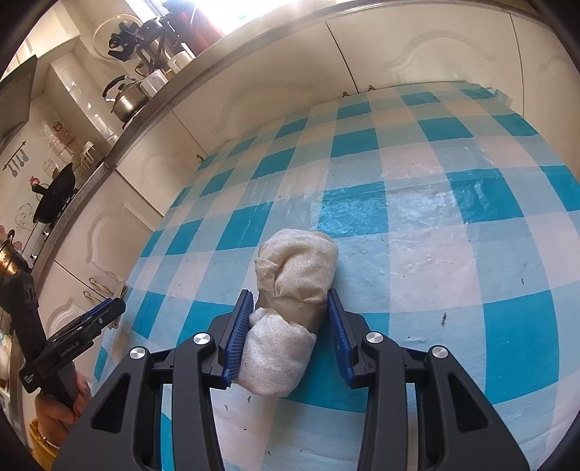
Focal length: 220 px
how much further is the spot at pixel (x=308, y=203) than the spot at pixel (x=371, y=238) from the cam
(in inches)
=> Roughly 2.1 in.
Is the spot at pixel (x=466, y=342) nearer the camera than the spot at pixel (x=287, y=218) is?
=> yes
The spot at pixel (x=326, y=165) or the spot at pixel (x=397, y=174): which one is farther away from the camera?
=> The spot at pixel (x=326, y=165) is the farther one.
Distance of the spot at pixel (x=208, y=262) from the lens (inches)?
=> Looks like 8.5 in.
